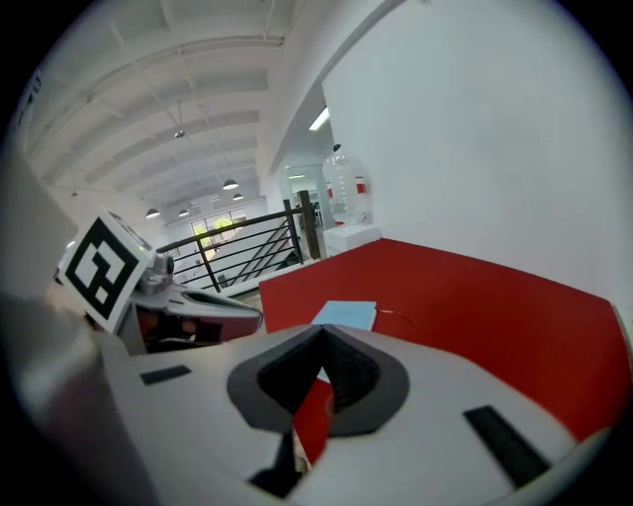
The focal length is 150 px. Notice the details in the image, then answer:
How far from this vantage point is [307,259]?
2.86 meters

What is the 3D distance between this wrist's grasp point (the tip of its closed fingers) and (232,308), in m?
0.09

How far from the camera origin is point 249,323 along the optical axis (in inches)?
5.37

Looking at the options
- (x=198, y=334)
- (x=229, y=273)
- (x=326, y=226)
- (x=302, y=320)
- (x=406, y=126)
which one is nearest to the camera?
(x=198, y=334)

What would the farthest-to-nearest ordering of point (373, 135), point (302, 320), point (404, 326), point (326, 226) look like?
point (326, 226) > point (373, 135) > point (302, 320) > point (404, 326)

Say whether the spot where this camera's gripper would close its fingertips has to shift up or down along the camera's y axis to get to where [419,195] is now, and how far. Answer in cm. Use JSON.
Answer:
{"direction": "up", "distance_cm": 32.8}

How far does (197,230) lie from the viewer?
16.125ft

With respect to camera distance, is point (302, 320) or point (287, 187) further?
point (287, 187)

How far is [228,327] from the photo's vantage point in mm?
118

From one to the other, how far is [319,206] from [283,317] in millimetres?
5203

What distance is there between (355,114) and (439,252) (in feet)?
3.24

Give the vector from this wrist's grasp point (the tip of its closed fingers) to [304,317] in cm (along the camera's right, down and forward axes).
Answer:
(-3.6, 13.7, 29.7)

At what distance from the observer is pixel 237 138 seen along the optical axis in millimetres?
3751

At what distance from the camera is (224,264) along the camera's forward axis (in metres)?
2.42

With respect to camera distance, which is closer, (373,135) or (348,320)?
(348,320)

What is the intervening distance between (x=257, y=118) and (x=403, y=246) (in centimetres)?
493.8

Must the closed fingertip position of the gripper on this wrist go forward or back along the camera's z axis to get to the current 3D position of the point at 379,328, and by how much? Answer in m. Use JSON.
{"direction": "forward", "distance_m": 0.210}

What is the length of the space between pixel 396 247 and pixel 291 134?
233.7cm

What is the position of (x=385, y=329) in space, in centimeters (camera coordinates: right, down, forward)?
(15.4, 18.3, 30.9)

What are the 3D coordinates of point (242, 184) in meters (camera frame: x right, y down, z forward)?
(-2.964, -2.602, 5.132)

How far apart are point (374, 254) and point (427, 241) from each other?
288mm

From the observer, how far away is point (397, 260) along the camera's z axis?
0.61m

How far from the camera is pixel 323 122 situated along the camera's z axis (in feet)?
9.56

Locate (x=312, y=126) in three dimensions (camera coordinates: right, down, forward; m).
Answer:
(-0.182, -3.096, 3.076)

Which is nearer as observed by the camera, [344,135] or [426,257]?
[426,257]

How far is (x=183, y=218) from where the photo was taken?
4.62 metres

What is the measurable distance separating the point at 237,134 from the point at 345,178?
4.96m
